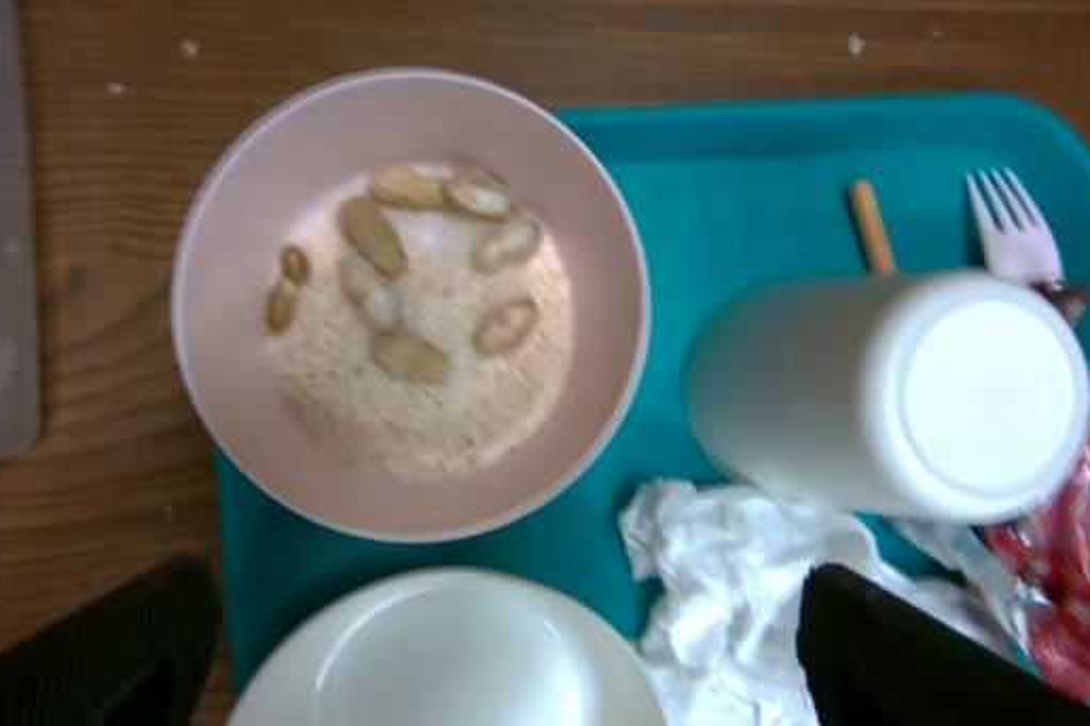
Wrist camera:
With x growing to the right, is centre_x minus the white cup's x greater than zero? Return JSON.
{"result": "no"}

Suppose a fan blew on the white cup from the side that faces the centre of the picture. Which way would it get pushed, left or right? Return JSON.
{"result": "right"}

